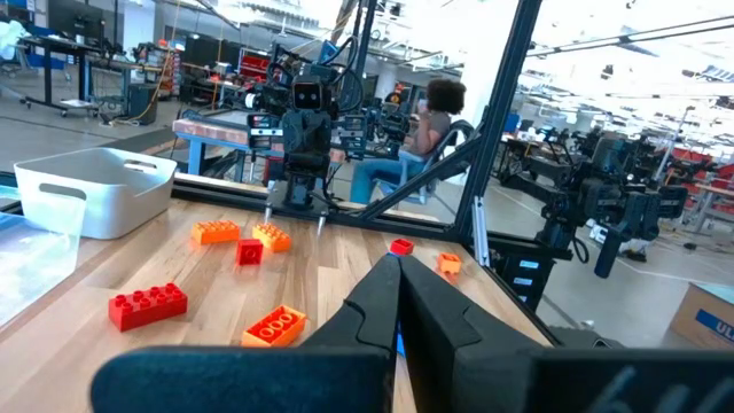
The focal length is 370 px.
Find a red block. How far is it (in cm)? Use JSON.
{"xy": [143, 308], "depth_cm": 36.5}
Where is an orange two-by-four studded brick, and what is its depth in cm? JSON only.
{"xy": [273, 239], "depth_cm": 59.1}
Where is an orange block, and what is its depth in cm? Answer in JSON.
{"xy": [218, 231], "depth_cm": 57.4}
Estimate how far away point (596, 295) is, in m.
2.976
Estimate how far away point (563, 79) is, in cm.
444.8
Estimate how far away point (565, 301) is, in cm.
276.5
